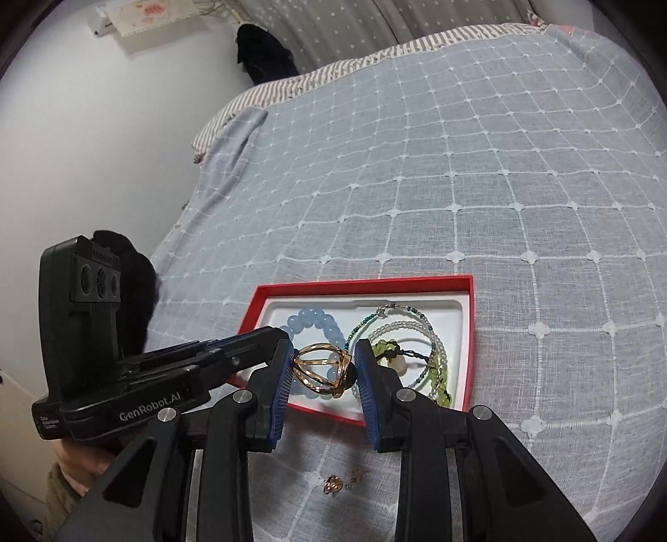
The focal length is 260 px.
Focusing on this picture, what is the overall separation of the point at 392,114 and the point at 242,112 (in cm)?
59.2

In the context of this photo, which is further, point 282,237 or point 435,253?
point 282,237

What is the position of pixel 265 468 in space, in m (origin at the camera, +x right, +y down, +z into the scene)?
(-0.052, 0.159, 0.173)

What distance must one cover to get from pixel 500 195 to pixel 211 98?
2.34m

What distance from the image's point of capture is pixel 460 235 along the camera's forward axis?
0.23 m

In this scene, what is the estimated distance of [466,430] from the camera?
0.207 feet

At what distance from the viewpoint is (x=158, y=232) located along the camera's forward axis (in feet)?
4.83

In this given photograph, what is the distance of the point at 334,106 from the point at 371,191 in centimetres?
48.4

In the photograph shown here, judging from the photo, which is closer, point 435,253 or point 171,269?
point 435,253

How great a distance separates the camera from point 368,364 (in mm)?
102

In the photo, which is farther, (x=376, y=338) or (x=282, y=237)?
(x=282, y=237)

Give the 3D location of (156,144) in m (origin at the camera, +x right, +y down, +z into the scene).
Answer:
(-1.224, -0.994, 1.339)

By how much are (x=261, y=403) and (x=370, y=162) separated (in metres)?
0.41

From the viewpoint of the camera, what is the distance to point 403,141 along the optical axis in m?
0.40

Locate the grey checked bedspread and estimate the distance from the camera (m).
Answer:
(458, 187), 0.264 m

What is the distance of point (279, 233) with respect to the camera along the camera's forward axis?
0.39 meters

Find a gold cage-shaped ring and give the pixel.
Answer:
[321,368]

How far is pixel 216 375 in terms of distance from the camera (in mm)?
119

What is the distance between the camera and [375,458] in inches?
5.80
